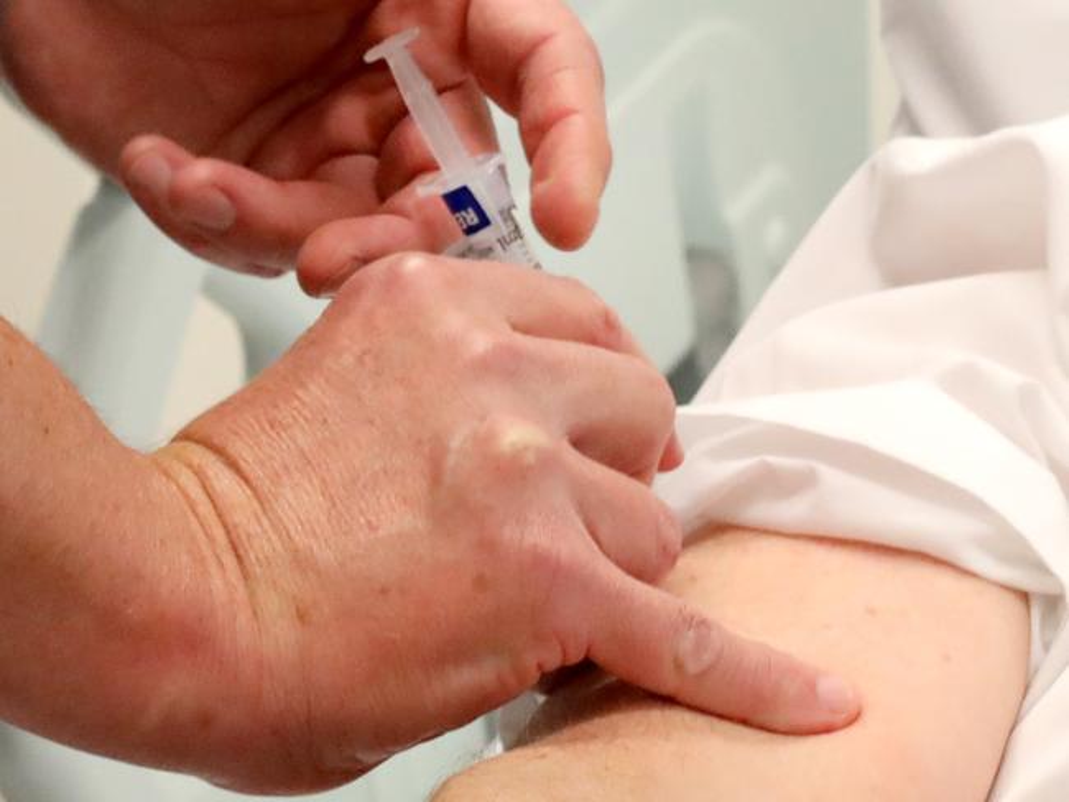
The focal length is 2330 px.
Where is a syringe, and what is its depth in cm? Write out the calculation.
Location: (459, 166)
Edges: (388, 38), (513, 263)
Apparent span = sqrt((513 - 388)^2 + (263 - 38)^2) = 257 px
Actual span ≈ 5.2 cm
Distance = focal length * actual span / apparent span = 2330 * 5.2 / 257 = 47.1 cm
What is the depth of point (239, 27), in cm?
54.8
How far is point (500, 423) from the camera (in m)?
0.41
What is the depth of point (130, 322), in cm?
56.6
